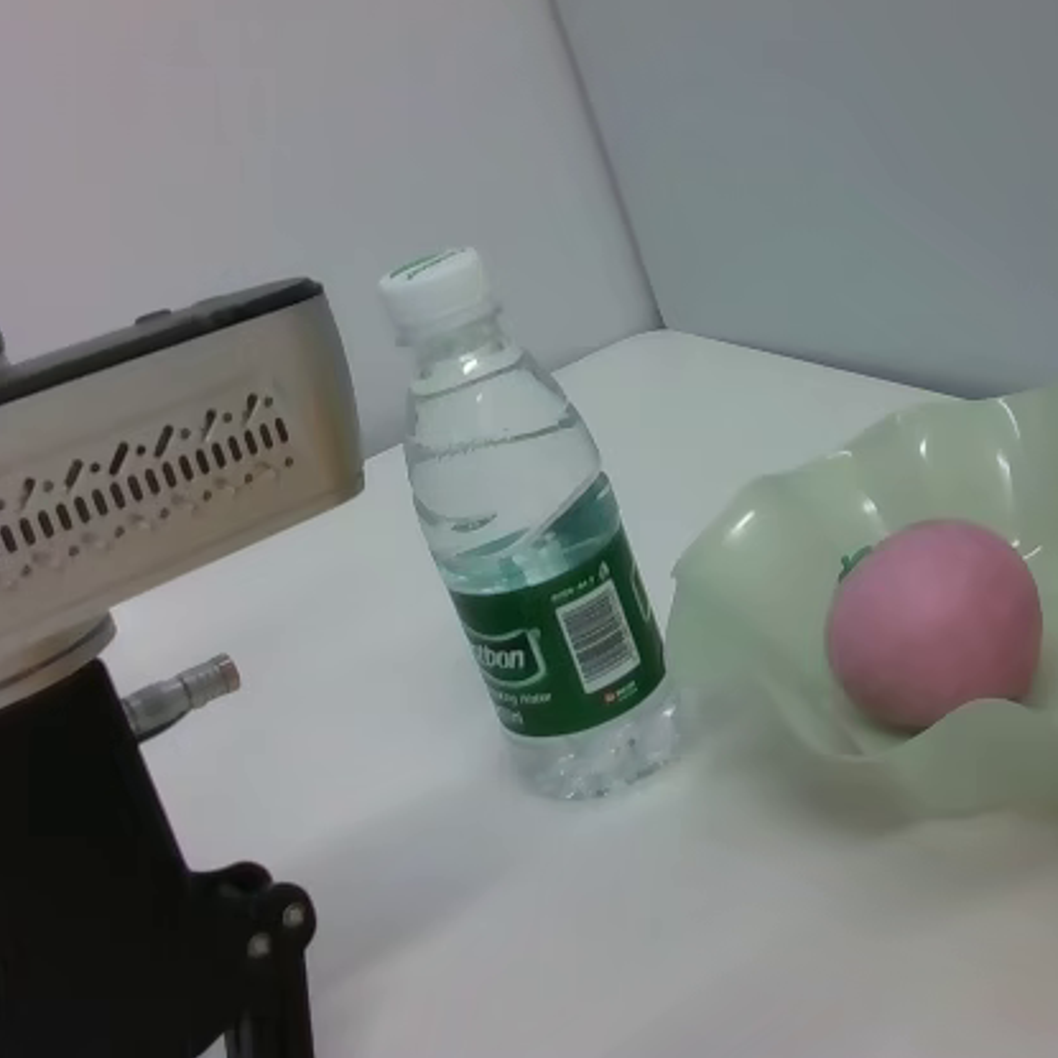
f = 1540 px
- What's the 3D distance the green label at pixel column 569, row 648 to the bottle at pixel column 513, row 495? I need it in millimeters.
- 52 millimeters
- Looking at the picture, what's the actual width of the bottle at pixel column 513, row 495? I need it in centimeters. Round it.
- 6 centimeters
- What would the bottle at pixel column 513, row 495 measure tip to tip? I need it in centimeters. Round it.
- 18 centimeters
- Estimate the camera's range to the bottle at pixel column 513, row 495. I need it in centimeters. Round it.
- 46 centimeters
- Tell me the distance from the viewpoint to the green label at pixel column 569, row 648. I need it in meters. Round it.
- 0.47 meters
